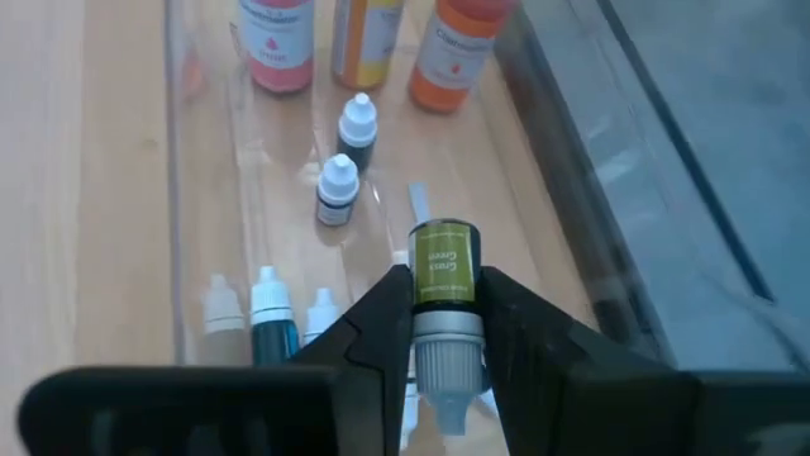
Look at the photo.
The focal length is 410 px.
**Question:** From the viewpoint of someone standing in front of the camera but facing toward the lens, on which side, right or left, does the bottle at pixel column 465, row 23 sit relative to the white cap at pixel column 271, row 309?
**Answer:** Left

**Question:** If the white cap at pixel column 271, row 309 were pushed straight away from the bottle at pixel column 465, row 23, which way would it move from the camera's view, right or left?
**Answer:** Left

